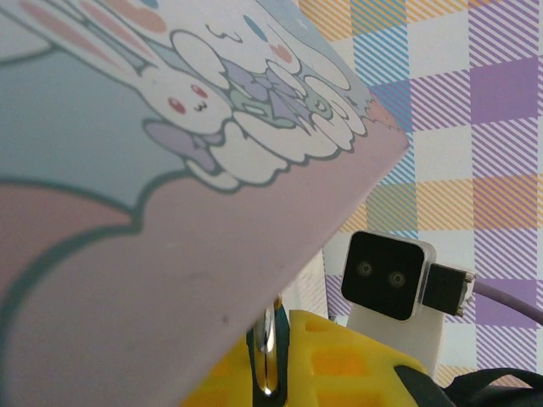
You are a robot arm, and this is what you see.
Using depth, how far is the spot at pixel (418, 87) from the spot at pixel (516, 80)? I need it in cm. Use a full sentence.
Measured point to point, the spot at pixel (418, 87) and the spot at pixel (516, 80) are 13.7 centimetres apart.
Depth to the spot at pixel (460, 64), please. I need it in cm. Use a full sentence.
The camera is separated from the spot at pixel (460, 64) by 53.0 centimetres.
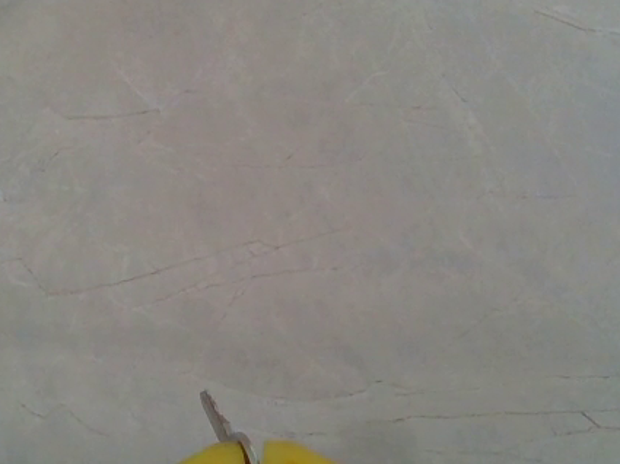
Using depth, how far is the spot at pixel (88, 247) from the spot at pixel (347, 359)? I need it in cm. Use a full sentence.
Measured point to point, the spot at pixel (88, 247) and the spot at pixel (347, 359) are 9.5 centimetres apart.
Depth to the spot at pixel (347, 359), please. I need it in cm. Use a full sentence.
The camera is separated from the spot at pixel (347, 359) by 16.8 centimetres.
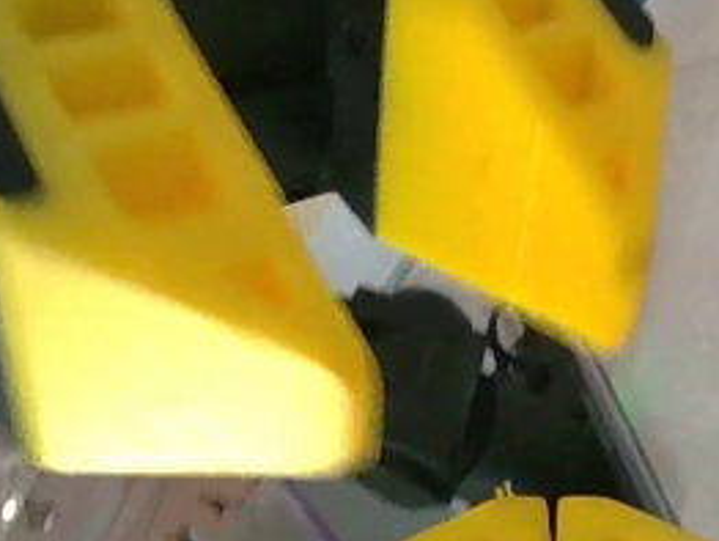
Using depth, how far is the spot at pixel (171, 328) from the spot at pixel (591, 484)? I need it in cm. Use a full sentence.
Measured point to point, the spot at pixel (171, 328) and the spot at pixel (591, 484) are 45.4 centimetres apart.
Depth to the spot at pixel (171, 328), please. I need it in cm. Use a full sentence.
The camera is separated from the spot at pixel (171, 328) by 10.2 centimetres.
